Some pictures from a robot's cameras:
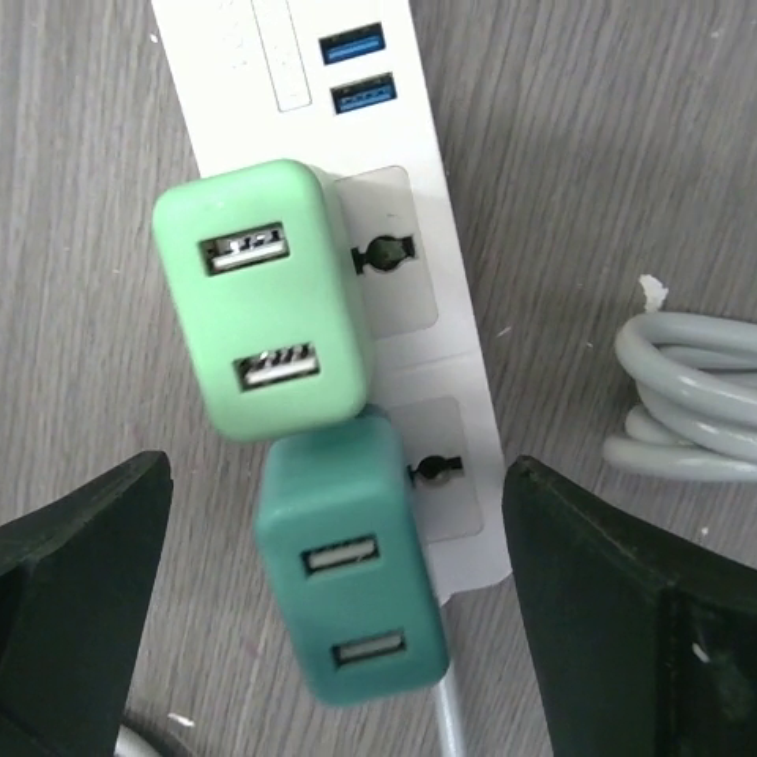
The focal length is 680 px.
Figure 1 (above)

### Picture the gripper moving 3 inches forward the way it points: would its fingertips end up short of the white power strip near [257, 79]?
no

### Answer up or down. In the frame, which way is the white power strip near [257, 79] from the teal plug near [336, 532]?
up

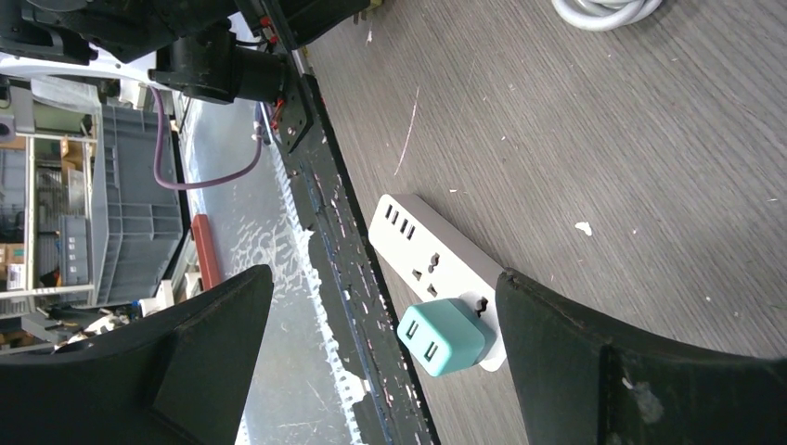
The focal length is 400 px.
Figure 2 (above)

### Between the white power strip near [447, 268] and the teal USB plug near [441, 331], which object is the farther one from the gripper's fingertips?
the white power strip

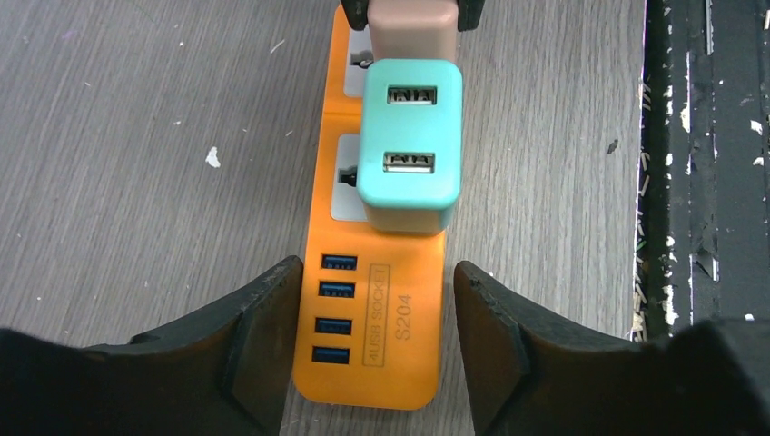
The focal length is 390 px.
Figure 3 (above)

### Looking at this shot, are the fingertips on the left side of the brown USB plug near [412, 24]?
yes

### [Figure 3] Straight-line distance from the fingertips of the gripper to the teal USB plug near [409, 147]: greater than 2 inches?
yes

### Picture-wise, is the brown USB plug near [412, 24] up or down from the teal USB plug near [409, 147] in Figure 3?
up

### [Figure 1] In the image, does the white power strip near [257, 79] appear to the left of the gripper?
yes

